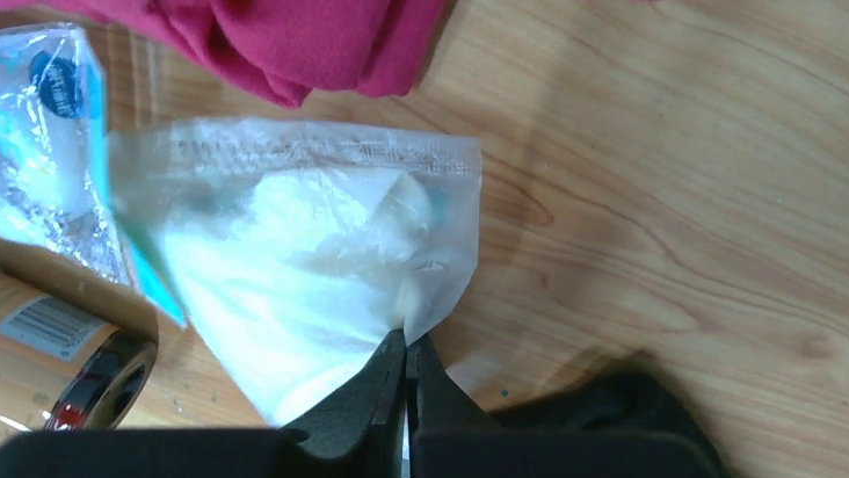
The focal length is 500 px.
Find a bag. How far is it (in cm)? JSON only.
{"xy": [298, 223], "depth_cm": 12.8}
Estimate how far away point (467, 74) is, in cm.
10.8
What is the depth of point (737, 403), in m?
0.149
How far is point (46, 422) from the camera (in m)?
0.149
